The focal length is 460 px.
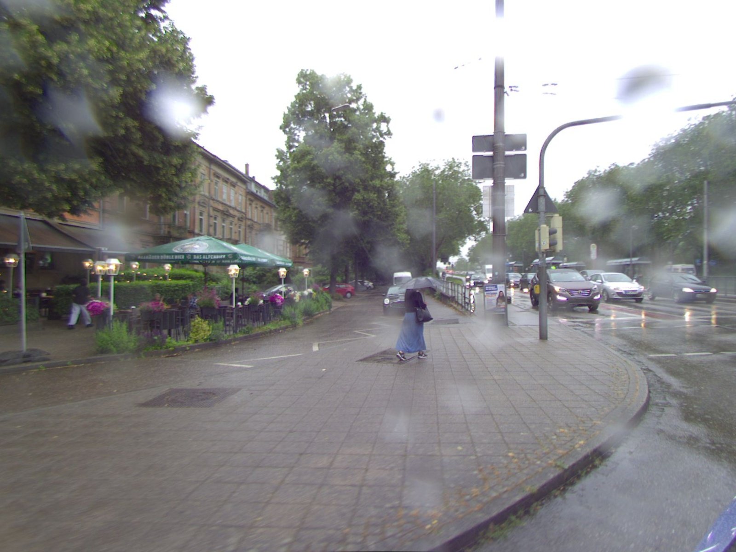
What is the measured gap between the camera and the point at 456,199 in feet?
199

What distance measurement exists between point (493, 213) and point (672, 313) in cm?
744

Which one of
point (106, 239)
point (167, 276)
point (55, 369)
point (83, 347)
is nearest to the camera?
point (55, 369)

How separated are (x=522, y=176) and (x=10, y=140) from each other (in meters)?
14.3

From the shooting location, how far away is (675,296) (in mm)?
21865

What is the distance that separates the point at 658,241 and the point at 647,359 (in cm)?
8030

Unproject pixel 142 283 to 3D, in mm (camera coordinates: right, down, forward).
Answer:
(-9715, 312, 20096)

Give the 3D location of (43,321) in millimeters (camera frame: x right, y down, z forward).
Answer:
(-10930, 1467, 15853)

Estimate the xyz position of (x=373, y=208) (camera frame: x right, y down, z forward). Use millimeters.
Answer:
(474, -4935, 34522)

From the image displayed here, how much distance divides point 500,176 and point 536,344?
6106mm

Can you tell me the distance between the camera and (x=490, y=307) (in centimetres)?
1409

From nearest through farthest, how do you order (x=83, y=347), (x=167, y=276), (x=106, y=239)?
1. (x=83, y=347)
2. (x=167, y=276)
3. (x=106, y=239)

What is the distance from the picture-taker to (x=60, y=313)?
1637 cm

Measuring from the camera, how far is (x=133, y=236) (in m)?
31.8

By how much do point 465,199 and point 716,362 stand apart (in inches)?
2170

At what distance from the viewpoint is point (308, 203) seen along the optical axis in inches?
1422

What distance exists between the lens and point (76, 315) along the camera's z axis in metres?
15.3

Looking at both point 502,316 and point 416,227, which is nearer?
point 502,316

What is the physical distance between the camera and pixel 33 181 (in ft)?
36.6

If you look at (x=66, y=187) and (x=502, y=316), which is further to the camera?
(x=502, y=316)

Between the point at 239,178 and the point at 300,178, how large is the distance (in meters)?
18.5

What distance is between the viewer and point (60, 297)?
16357 mm

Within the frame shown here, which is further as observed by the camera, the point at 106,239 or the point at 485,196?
the point at 106,239
